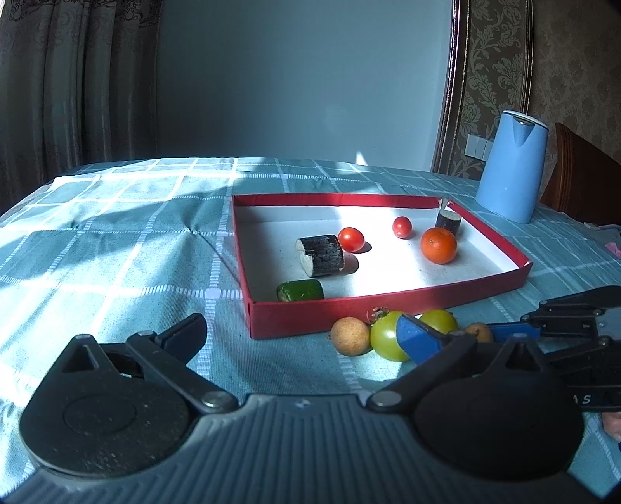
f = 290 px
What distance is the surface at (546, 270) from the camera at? ~12 in.
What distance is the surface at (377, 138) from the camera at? ~43 in.
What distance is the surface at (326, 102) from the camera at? ~41 in.
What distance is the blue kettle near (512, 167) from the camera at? ~18 in.
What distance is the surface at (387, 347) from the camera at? ~7 in.
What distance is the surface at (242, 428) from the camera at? ~2 in.
